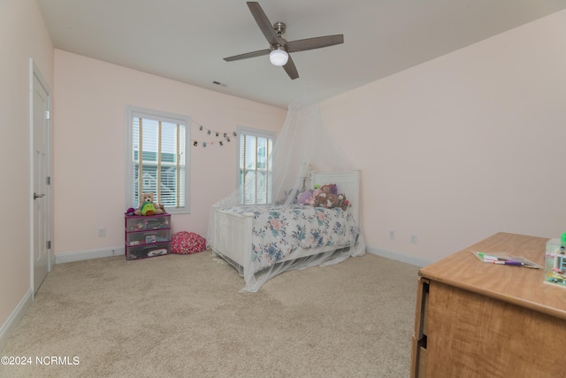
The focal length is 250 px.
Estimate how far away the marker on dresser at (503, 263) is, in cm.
100.4
